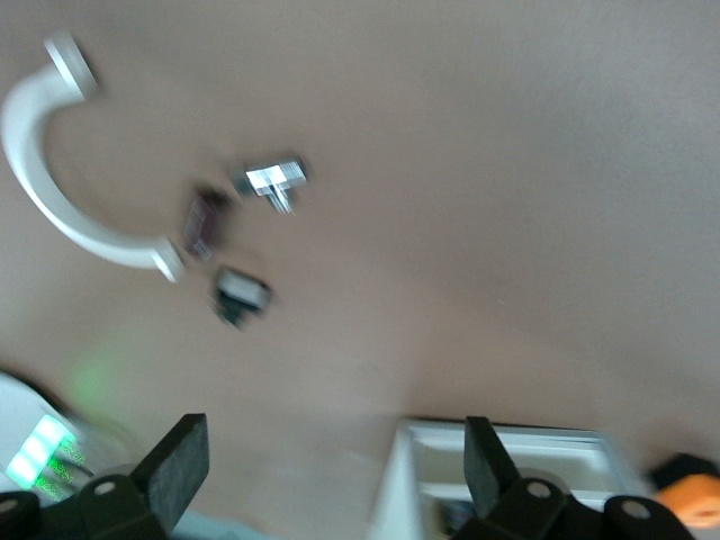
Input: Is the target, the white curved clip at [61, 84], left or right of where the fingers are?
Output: left
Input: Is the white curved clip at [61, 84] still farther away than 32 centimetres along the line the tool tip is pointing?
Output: nope
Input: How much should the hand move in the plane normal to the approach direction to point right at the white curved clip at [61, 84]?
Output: 21.6 centimetres to the left, then 19.0 centimetres up
